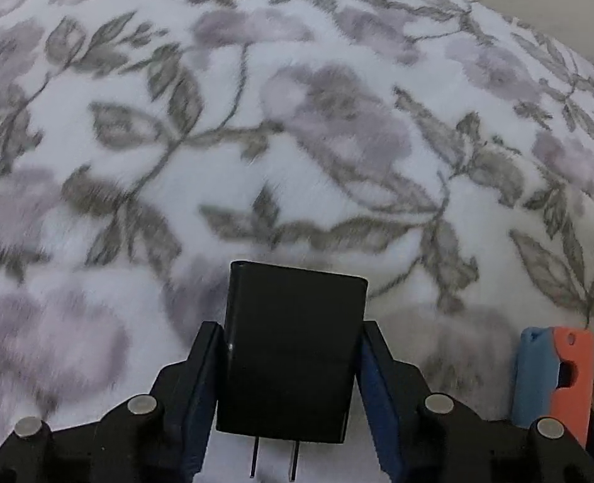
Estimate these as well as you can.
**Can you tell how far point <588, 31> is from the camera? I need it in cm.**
25.8 cm

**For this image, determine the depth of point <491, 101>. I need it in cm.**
19.8 cm

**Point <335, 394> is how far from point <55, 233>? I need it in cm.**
11.8 cm

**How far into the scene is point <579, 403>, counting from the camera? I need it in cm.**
11.6 cm

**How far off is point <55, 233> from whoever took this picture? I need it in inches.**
5.1 in

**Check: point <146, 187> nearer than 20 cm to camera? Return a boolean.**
true

